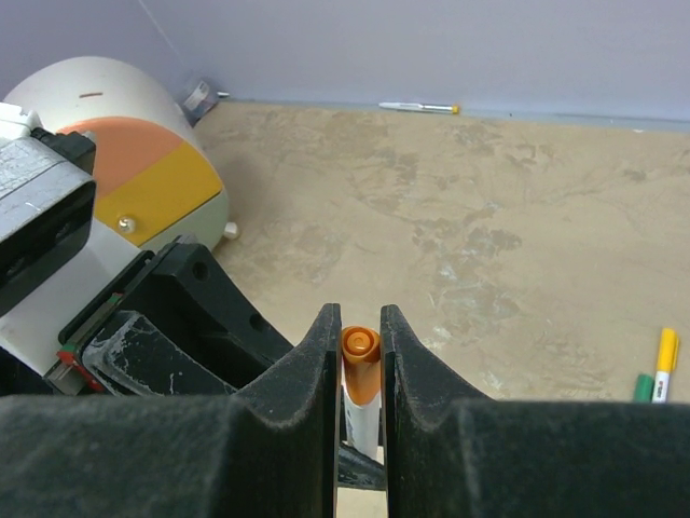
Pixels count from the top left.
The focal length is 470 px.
Question: How far does the camera sit from the surface at (376, 302) in cm?
Answer: 53.9 centimeters.

Question: distance camera the surface at (350, 268)
Answer in cm.
Answer: 57.7 centimeters.

Question: Can you see whether the surface at (642, 393) or the surface at (263, 353) is farther from the camera?
Answer: The surface at (642, 393).

Question: Tell me: the surface at (518, 387) or the surface at (155, 346), which is nearer the camera?
Answer: The surface at (155, 346).

Question: Need depth of the surface at (372, 162) from the camera. Answer in cm.
Answer: 65.6 centimeters.

